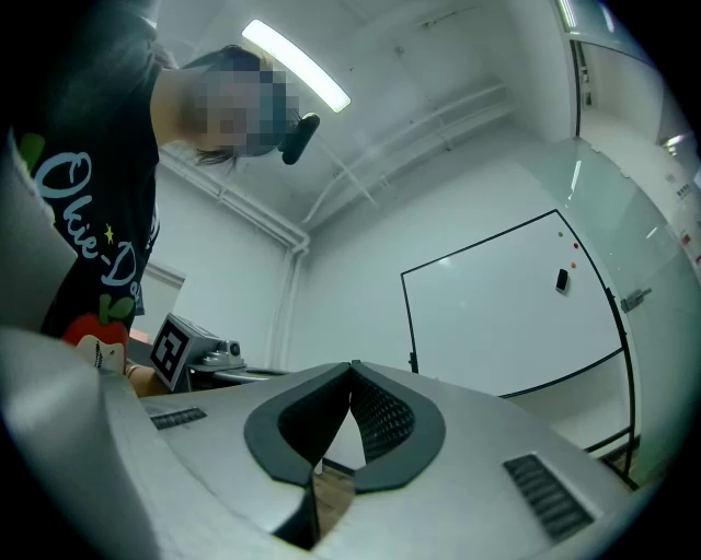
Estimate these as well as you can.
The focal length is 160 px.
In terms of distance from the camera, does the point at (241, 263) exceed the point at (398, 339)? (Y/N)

Y

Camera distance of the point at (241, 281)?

1.65 m

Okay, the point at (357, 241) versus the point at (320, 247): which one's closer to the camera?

The point at (357, 241)

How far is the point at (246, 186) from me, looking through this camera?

2.05 m

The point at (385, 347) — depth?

1.30 m

